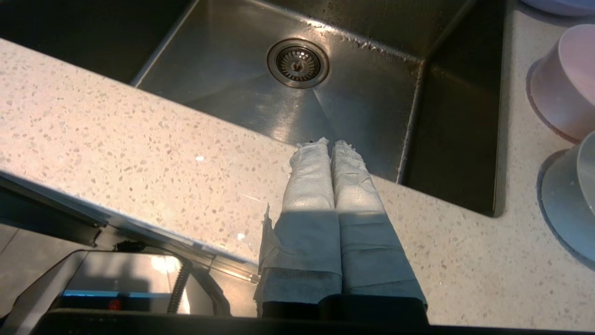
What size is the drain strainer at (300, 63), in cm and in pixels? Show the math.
Real size ≈ 11.5 cm
Edges: (267, 63), (327, 63)
Size in pixels = 327 - 267 = 60 px
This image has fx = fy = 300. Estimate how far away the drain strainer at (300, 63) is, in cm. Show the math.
Depth = focal length × real size / size in pixels = 300 × 11.5 / 60 = 57.5 cm
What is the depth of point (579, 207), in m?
0.221
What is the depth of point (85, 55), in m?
0.397
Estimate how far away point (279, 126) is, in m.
0.512
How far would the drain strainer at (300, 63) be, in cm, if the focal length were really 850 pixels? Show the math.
Depth = focal length × real size / size in pixels = 850 × 11.5 / 60 = 162.9 cm
